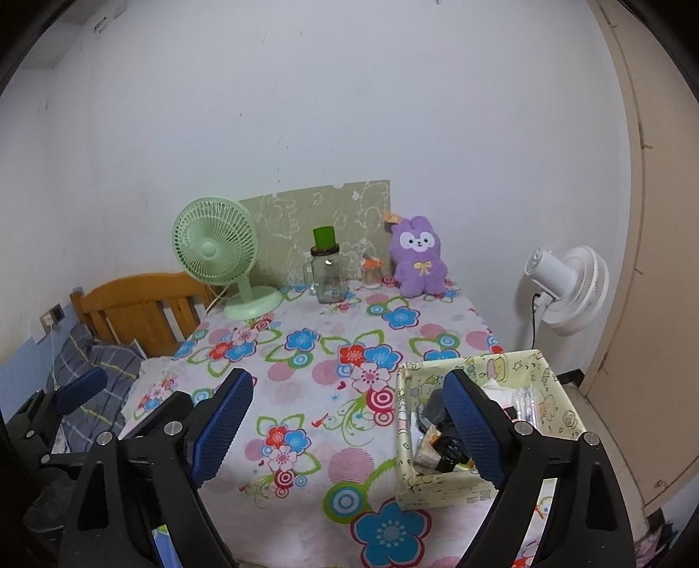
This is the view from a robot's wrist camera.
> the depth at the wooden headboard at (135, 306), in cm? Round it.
82 centimeters or so.
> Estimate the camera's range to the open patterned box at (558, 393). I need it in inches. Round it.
Close to 9 inches.
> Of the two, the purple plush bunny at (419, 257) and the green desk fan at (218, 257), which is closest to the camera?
That would be the green desk fan.
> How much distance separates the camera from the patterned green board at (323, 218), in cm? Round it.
About 72 centimeters from the camera.
